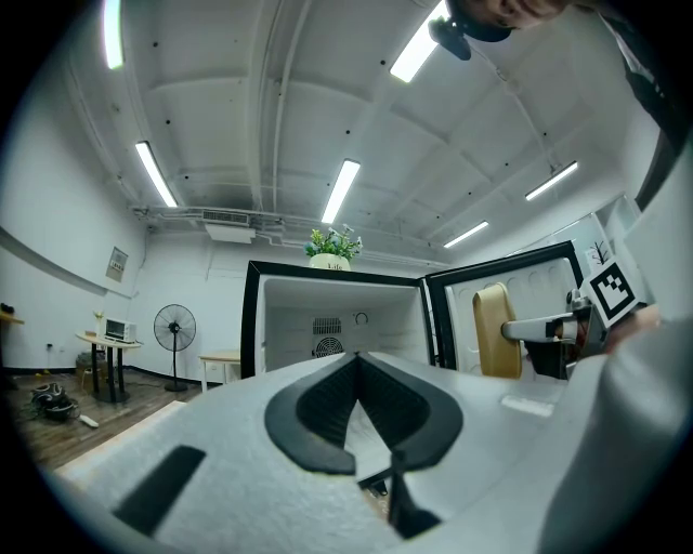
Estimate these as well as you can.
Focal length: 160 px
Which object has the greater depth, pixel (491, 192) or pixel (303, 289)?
pixel (491, 192)
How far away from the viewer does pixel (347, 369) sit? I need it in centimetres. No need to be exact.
9 centimetres
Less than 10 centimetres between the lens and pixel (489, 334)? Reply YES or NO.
NO
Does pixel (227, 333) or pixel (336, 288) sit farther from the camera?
pixel (227, 333)
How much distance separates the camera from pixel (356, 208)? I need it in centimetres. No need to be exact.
355 centimetres
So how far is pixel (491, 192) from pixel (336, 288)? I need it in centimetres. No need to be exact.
457 centimetres
